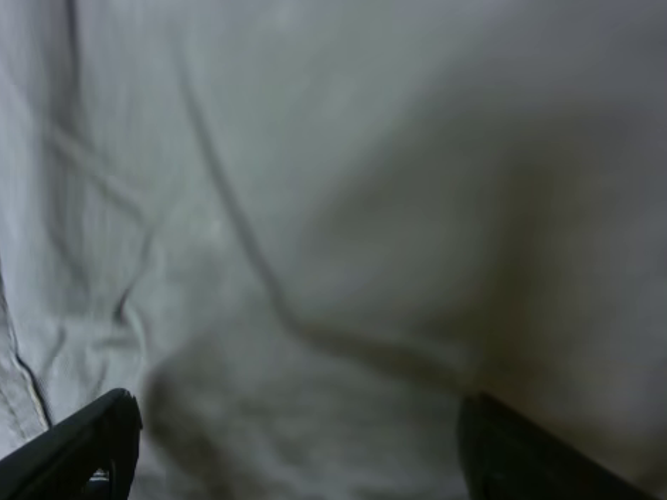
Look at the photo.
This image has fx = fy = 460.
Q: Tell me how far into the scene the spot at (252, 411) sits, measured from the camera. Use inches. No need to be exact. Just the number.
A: 5
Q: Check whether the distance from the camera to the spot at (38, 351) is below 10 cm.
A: No
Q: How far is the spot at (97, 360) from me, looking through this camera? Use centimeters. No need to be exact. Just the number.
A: 14
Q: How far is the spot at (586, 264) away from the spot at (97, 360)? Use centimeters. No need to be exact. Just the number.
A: 14
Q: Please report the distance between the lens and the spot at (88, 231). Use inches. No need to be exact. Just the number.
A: 5
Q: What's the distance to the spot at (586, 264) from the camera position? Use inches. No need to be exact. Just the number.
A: 4
